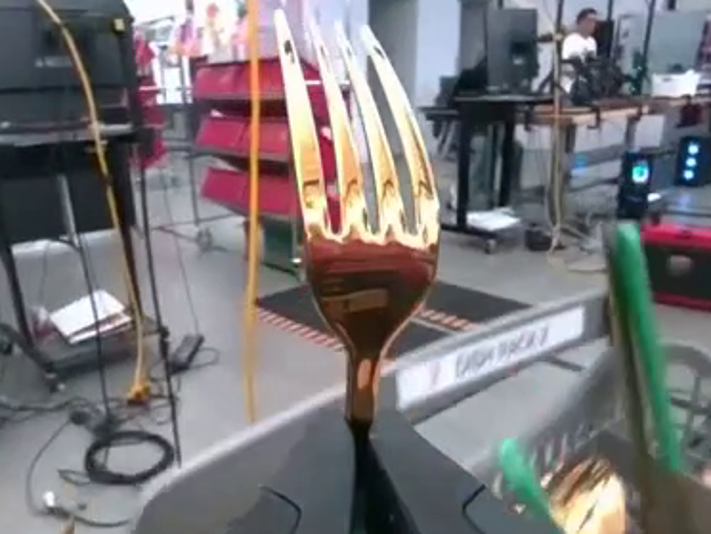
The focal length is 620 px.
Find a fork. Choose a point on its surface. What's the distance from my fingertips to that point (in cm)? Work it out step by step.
Where the fingertips would meet: pixel (366, 437), depth ≈ 11.0 cm
Fork: pixel (369, 267), depth ≈ 9.0 cm
Forward = object depth - fingertip depth = 9.0 - 11.0 = -2.0 cm
Right of the fingertips ≈ -0.1 cm
Down from the fingertips ≈ -2.8 cm
Distance = √(forward² + right² + down²) = √((-2.0)² + (-0.1)² + (-2.8)²) = 3.4 cm
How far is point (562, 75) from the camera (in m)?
3.88
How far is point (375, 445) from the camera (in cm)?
8.6
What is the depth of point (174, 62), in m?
3.65
